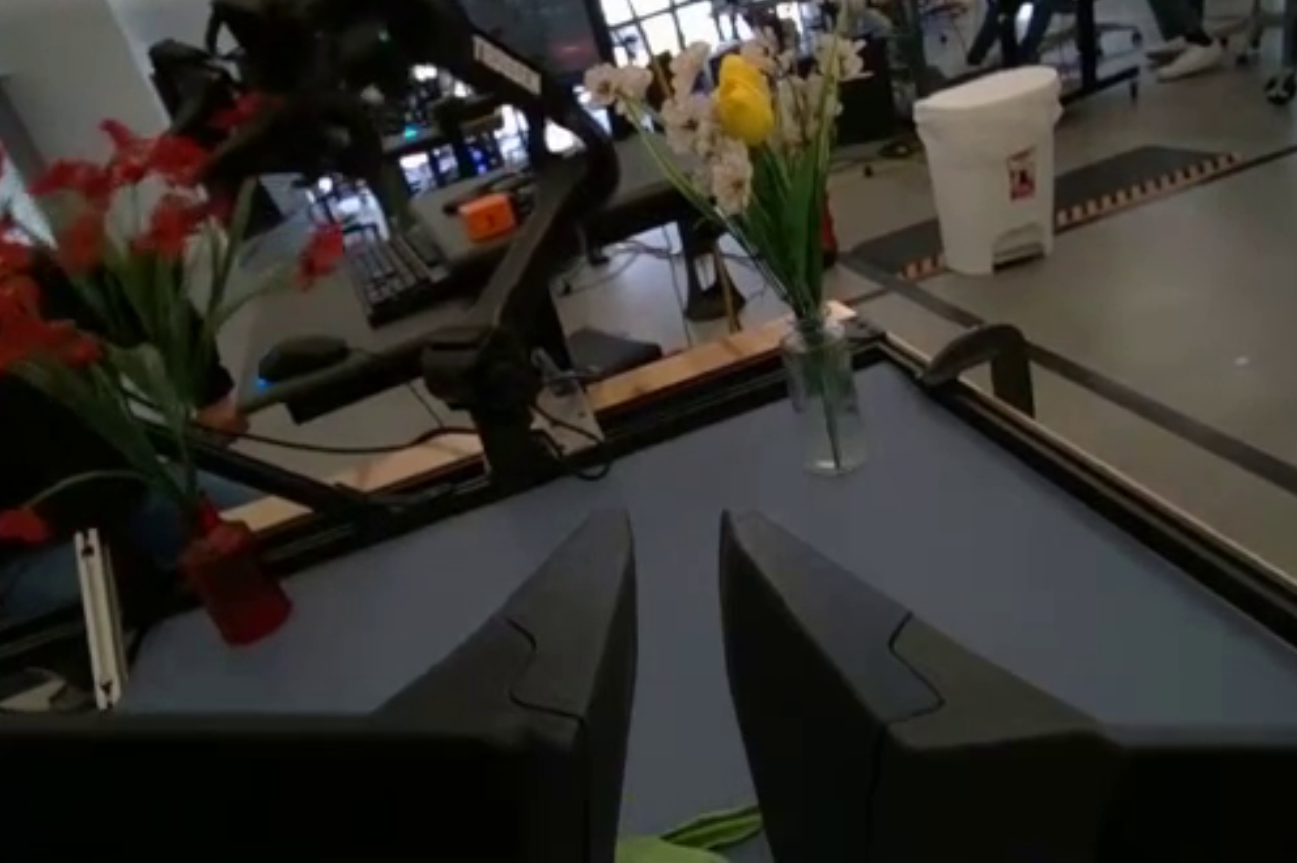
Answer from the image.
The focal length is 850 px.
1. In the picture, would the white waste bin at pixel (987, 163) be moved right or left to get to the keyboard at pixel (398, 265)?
left
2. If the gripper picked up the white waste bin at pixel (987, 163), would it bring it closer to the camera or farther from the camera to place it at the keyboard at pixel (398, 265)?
closer
